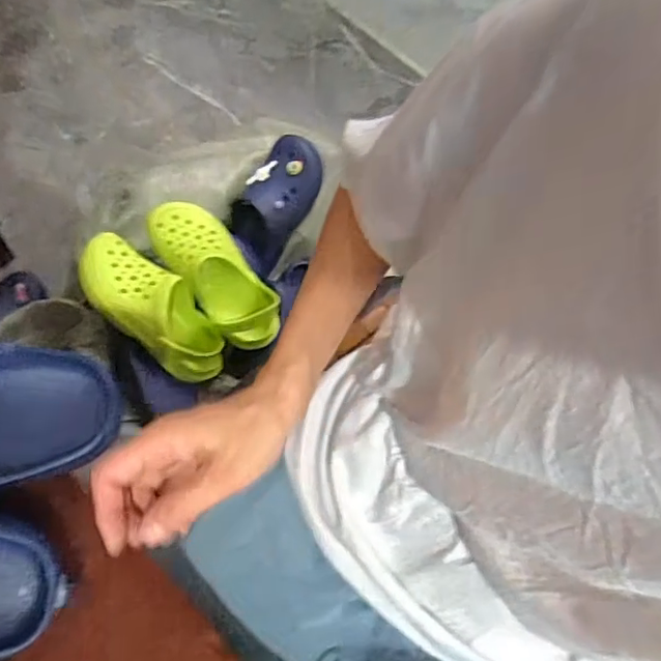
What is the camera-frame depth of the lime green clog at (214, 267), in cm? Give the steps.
Opposite edges: (159, 205), (272, 340)
Physical span across the line of sight ≈ 29.7 cm
Span in the image = √((272 − 159)² + (340 − 205)²) = 176 px
Focal length ≈ 600 px
Depth = focal length × physical span ÷ span in the image = 600 × 29.7 ÷ 176 = 101.2 cm
